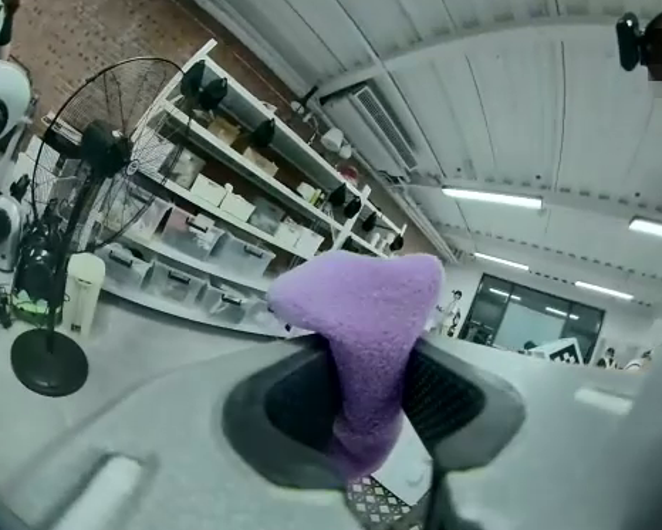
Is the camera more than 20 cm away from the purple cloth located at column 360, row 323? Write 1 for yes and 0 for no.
0

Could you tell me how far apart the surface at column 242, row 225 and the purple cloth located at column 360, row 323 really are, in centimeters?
About 168.0 cm.

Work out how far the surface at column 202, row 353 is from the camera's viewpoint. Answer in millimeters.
About 1460 mm.

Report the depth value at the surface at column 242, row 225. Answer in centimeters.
About 157.9 cm.

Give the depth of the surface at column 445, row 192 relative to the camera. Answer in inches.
About 88.4 in.

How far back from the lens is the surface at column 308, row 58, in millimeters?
About 1615 mm.

